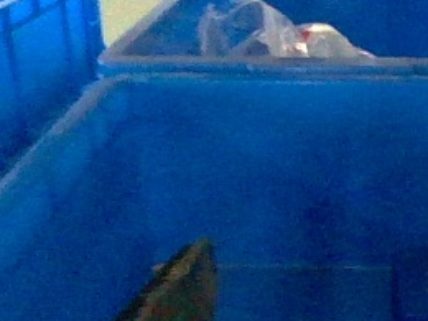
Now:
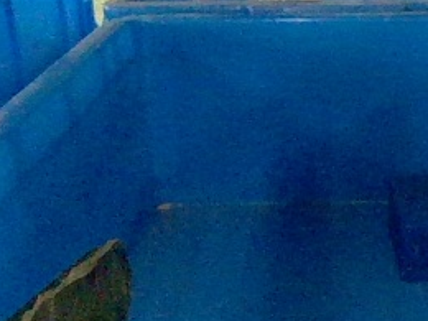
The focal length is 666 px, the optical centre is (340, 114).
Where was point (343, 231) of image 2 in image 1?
[344, 302]
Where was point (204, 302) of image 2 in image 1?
out of view
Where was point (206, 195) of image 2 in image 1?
hidden
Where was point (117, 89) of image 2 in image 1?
[109, 158]
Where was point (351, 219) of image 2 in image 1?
[353, 288]
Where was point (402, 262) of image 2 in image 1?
out of view
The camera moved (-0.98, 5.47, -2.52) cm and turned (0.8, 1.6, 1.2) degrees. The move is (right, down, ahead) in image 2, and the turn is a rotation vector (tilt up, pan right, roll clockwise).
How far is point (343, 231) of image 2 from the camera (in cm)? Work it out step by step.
Match in image 1: (344, 302)
Lens distortion: small
With the camera's turn undone = (344, 302) rotated by (-0.8, -1.6, -1.2) degrees = (329, 312)
Shift in y = 312 - 231 = 81 px
Pixels from centre = 312 - 114 = 198 px
Depth = (focal length · move down - pixels from centre · move ahead) / shift = (666 · 5.47 - 198 · (-2.52)) / 81 = (3643.02 - (-498.96)) / 81 = 4141.98 / 81 = 51.1 cm
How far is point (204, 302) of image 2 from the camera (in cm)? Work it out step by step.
Match in image 1: out of view, so can't triangulate
Estimated depth ≈ 43.6 cm
